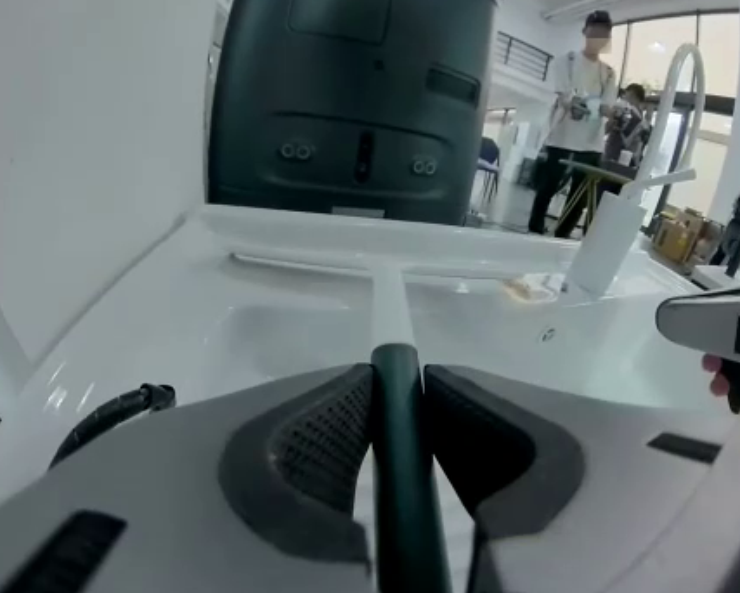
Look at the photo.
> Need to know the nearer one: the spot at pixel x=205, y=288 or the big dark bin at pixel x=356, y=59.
spot at pixel x=205, y=288
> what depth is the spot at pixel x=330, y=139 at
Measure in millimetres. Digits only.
373
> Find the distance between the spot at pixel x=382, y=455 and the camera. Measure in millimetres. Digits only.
103
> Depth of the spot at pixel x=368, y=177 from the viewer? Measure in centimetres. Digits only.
42.4
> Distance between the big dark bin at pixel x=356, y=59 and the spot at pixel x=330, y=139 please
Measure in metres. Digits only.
0.136
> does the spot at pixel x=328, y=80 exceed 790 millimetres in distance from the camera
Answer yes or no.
no
